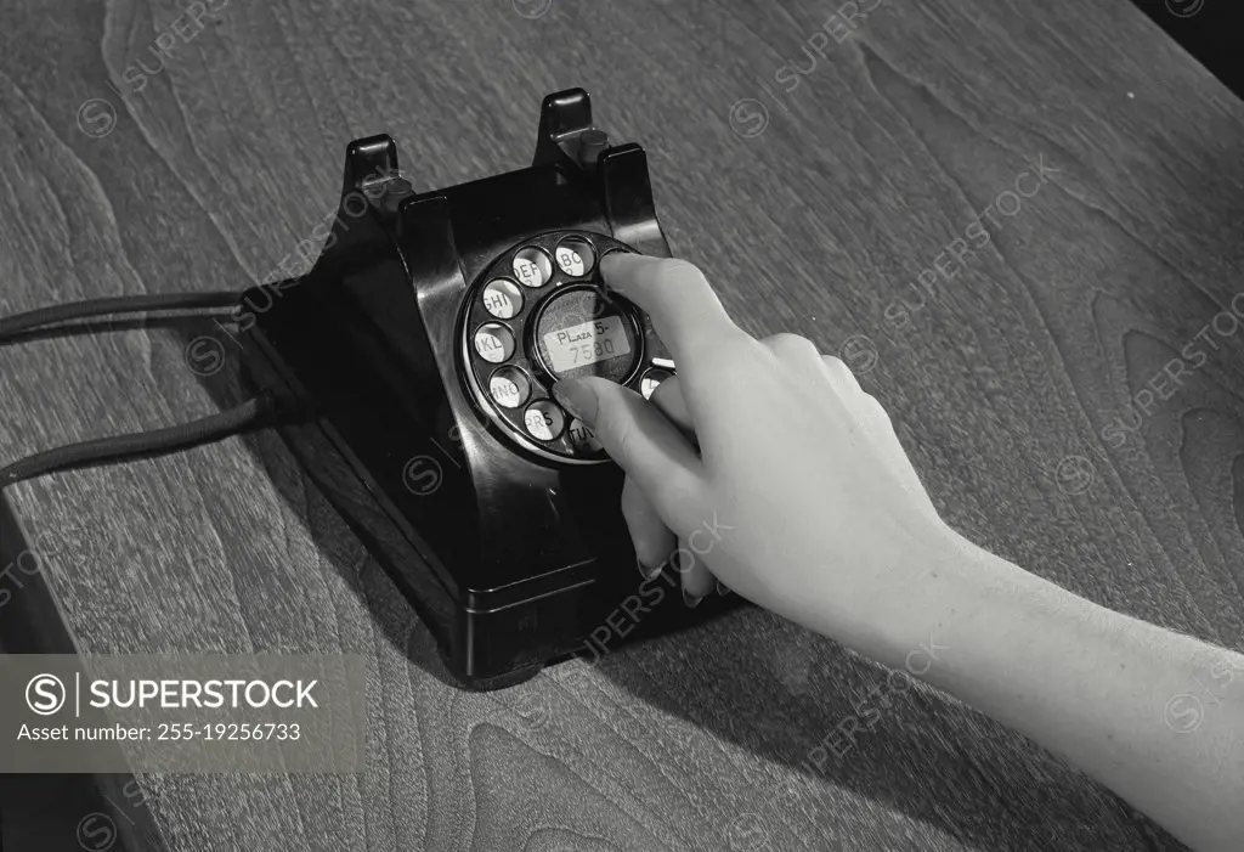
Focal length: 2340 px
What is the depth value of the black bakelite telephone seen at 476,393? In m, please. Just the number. 0.726
